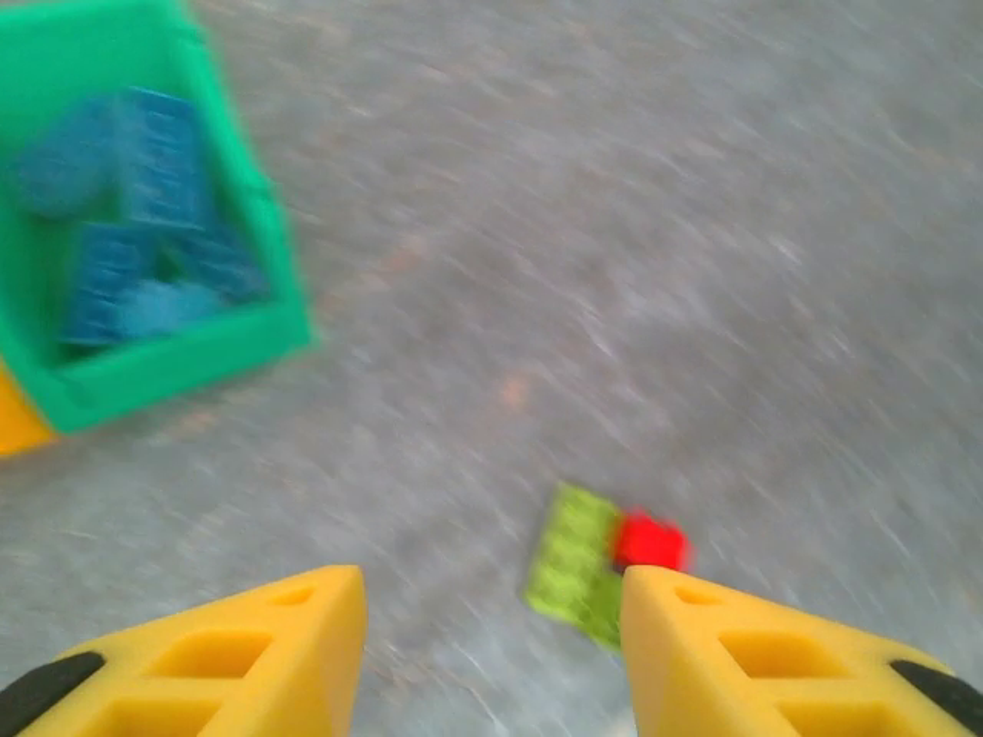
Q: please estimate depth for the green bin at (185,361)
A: 10.7 inches.
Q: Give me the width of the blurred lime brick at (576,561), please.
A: 1.5 inches.
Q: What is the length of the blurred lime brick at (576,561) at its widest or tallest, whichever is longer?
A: 2.6 inches.
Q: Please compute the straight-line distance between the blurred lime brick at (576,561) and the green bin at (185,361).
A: 8.3 inches.
